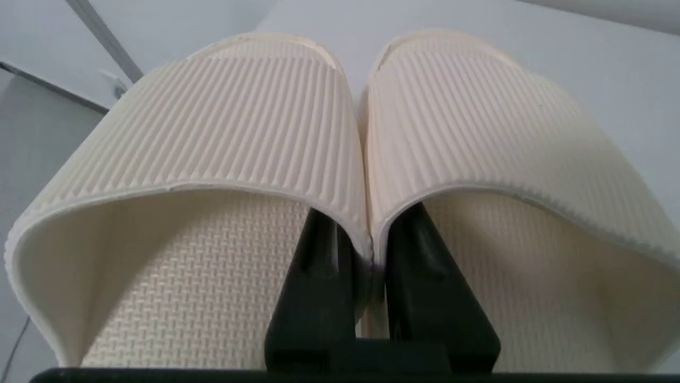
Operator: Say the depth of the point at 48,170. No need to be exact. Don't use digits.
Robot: one hundred thirty-six centimetres
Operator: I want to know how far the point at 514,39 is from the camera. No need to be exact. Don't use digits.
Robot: thirty-five centimetres
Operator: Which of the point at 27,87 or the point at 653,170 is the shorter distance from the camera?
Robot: the point at 653,170
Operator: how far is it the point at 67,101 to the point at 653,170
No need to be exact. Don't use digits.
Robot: one hundred eighty-eight centimetres
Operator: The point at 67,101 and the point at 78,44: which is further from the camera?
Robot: the point at 67,101
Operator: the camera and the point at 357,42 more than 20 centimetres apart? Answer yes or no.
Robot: yes
